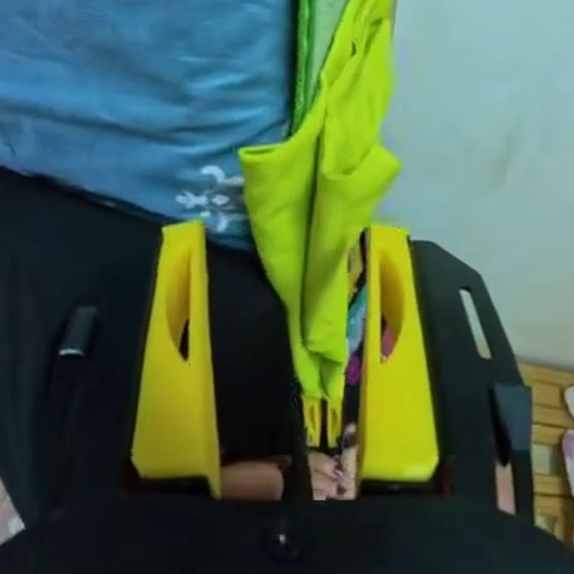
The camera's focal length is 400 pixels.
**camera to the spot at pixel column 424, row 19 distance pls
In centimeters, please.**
104.1 cm

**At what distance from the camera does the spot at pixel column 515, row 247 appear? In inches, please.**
64.1 in

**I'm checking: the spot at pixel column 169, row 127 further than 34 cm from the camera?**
No

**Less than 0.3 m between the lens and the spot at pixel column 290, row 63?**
Yes

